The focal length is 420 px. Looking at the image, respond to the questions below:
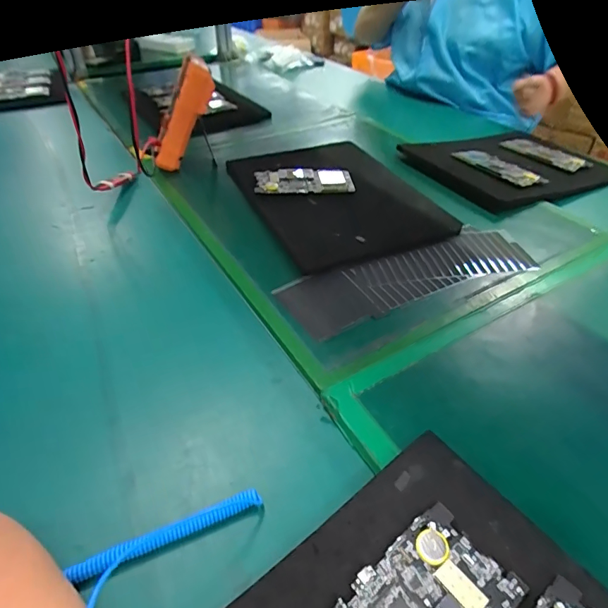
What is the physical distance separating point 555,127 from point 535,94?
47.0 centimetres

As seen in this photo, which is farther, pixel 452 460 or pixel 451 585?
pixel 452 460

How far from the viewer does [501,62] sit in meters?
0.872

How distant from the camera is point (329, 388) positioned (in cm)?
39.3

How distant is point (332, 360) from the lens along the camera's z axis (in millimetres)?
421

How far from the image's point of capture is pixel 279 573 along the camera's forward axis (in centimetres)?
28.6

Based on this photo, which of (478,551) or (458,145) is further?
(458,145)

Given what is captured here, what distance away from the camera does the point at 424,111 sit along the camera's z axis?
0.961 meters

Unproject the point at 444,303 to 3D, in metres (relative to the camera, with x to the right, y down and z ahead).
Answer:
(0.158, 0.000, 0.473)

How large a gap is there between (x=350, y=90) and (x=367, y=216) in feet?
2.240

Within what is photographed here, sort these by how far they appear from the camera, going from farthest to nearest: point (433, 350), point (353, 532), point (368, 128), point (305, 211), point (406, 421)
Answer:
point (368, 128) → point (305, 211) → point (433, 350) → point (406, 421) → point (353, 532)

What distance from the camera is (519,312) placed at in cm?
46.3

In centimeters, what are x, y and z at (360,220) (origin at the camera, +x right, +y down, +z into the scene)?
(7.8, -11.5, 57.7)

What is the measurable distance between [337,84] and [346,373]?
92.3 centimetres

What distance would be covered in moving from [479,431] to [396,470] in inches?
3.61

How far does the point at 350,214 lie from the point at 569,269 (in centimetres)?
27.7

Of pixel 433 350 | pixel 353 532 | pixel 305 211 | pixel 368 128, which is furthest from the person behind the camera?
pixel 368 128

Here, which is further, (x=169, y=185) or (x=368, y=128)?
(x=368, y=128)

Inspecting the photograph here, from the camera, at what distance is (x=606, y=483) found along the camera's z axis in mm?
349

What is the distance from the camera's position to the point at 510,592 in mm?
260

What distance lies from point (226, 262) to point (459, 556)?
398mm

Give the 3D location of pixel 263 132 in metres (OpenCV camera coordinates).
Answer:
(-0.075, -0.317, 0.780)

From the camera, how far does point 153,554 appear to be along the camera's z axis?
30.5cm
